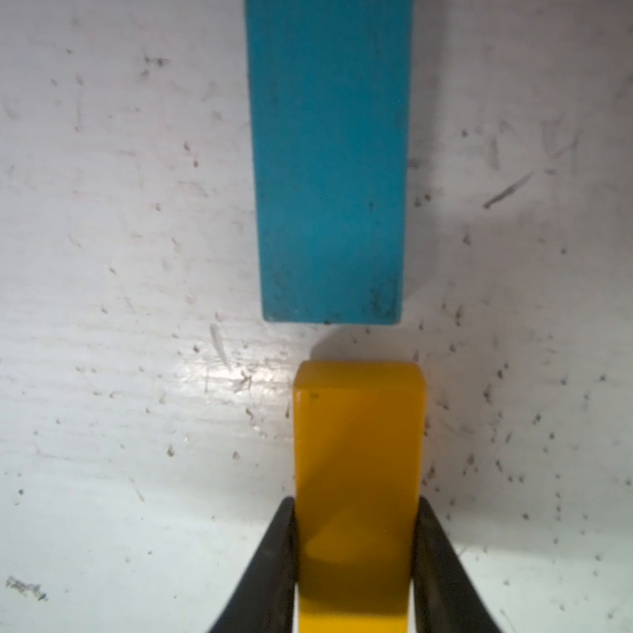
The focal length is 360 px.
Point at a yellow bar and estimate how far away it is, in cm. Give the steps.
Location: (358, 403)
Edge pixels: (296, 496), (418, 496)
Span in pixels = 418 - 296 = 122 px
Real span: about 2.8 cm
Distance from the camera = focal length * real span / span in pixels = 360 * 2.8 / 122 = 8.3 cm
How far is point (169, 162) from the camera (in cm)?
8.2
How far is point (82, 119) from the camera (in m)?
0.081
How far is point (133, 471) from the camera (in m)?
0.105
